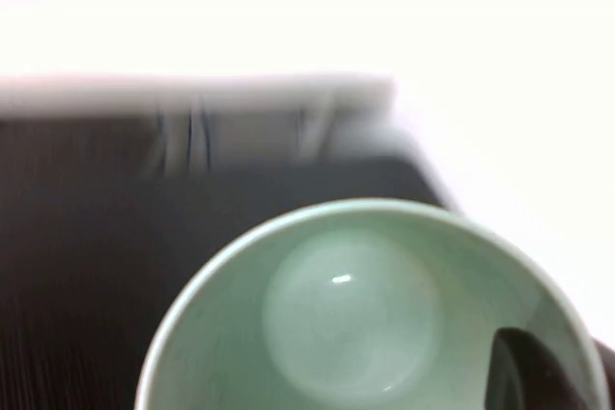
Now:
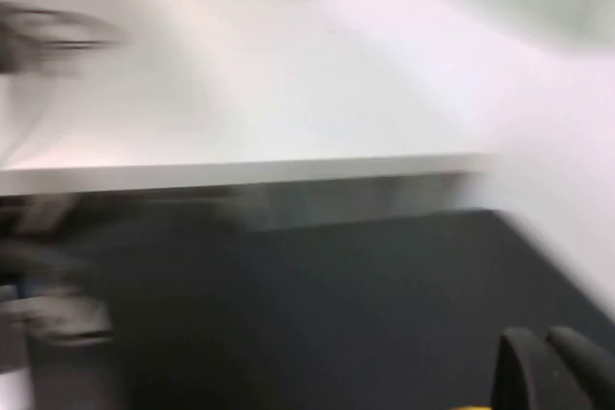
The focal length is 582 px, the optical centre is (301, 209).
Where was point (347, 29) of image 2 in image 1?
out of view
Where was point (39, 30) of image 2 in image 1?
out of view
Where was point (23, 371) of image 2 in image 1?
out of view
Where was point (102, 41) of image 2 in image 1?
out of view
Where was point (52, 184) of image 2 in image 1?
out of view
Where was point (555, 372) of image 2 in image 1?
on the gripper
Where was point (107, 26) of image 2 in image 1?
out of view
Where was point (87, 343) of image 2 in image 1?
out of view
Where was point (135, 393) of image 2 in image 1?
out of view
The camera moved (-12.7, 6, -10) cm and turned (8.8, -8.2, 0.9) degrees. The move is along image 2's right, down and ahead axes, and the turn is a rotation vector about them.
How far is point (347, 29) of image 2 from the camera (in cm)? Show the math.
Match in image 1: out of view, so can't triangulate
Estimated depth ≈ 100.7 cm
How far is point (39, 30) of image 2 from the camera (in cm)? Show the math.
Match in image 1: out of view, so can't triangulate
Estimated depth ≈ 78.2 cm
